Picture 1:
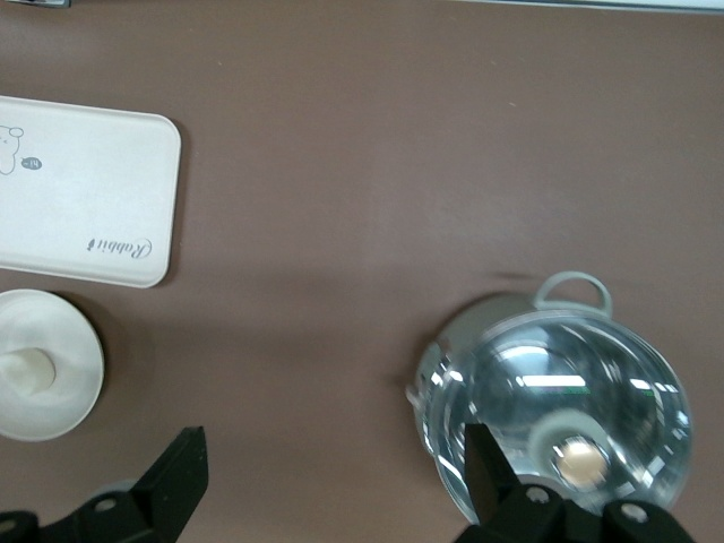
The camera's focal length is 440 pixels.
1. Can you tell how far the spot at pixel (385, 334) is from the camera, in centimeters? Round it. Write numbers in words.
fifty-five centimetres
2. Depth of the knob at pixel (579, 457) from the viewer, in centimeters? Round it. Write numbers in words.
thirty-seven centimetres
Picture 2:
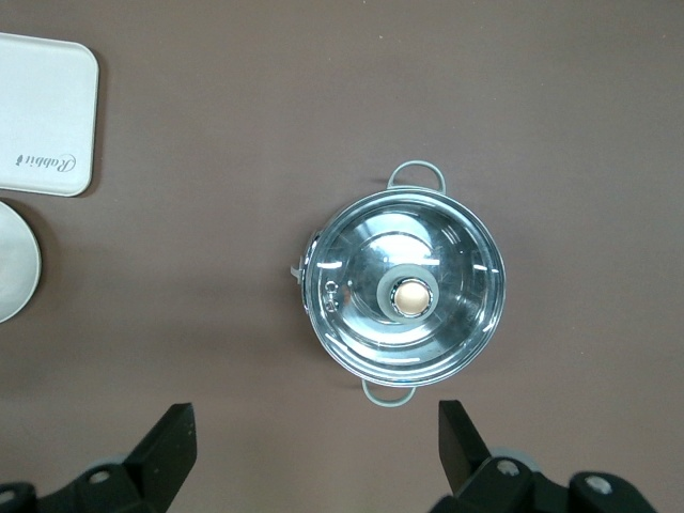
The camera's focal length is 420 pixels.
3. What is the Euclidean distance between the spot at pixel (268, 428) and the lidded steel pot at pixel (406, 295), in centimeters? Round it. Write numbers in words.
thirty-six centimetres
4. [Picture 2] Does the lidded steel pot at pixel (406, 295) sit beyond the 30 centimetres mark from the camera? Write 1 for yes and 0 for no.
1
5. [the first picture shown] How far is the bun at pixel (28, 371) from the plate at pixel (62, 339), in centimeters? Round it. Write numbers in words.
five centimetres
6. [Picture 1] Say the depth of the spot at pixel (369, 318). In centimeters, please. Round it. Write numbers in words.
fifty-five centimetres
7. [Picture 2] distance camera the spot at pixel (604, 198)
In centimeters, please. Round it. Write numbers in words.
sixty-two centimetres
